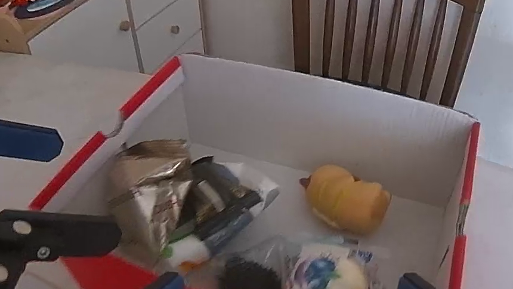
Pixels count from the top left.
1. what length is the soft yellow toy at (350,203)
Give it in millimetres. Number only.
72
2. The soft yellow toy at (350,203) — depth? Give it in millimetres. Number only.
361
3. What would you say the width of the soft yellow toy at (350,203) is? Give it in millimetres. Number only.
46
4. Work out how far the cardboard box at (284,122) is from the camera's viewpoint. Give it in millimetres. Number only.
412
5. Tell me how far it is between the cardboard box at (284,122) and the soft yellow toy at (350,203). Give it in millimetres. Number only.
104
